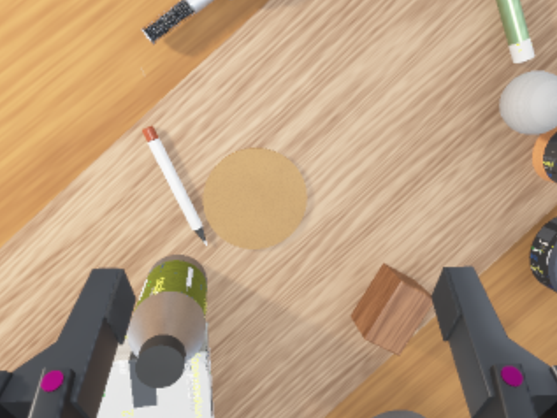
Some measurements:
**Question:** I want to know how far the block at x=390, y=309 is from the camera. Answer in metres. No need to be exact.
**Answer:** About 0.40 metres.

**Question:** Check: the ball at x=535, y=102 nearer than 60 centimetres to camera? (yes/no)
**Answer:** Yes.

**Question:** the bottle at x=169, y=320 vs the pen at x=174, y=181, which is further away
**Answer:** The pen.

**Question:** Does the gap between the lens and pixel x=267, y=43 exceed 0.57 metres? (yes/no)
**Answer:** No.

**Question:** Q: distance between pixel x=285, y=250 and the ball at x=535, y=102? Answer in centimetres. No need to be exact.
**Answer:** About 25 centimetres.

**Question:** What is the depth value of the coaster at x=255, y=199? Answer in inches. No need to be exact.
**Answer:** About 16 inches.

